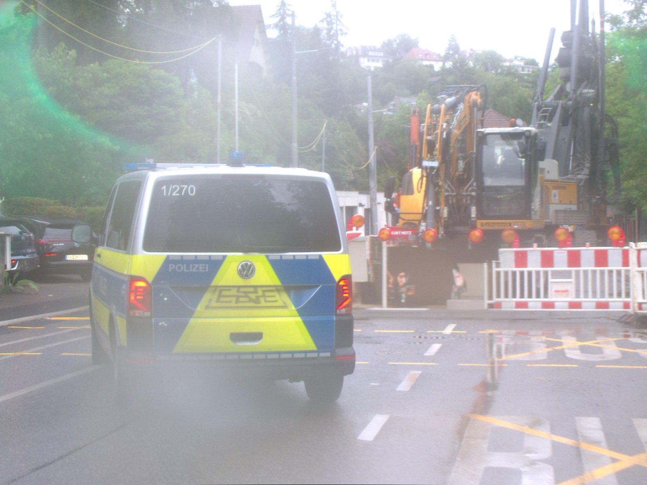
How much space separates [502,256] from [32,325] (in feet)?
28.7

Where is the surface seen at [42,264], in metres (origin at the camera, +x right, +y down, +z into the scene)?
(-5.86, 0.44, 28.84)

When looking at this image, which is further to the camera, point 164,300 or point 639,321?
point 639,321

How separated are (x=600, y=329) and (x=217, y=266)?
11002 mm

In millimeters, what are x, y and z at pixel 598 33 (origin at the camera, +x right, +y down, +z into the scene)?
(9957, -7499, 50204)

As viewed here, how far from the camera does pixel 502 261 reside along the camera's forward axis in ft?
80.0

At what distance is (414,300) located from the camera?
21464 mm

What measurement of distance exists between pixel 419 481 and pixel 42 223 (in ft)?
76.9

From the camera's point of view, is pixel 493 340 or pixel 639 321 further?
pixel 639 321

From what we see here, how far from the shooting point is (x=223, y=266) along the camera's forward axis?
10.1 meters

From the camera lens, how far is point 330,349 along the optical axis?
1028 centimetres

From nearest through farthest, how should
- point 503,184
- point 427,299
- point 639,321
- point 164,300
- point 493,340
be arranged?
point 164,300, point 493,340, point 639,321, point 427,299, point 503,184

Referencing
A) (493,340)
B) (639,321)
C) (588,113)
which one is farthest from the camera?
(588,113)

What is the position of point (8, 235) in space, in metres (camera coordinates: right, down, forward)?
(-5.91, -0.14, 25.97)

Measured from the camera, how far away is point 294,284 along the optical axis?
10.2 metres

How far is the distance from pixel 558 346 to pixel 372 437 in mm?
6876

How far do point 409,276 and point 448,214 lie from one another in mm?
2129

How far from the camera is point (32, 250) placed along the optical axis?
28.6m

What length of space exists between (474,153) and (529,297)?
3.06 meters

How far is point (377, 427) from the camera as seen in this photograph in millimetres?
10220

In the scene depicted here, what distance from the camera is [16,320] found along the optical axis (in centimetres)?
2002

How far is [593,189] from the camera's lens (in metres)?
48.5

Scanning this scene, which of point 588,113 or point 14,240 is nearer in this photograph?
point 14,240
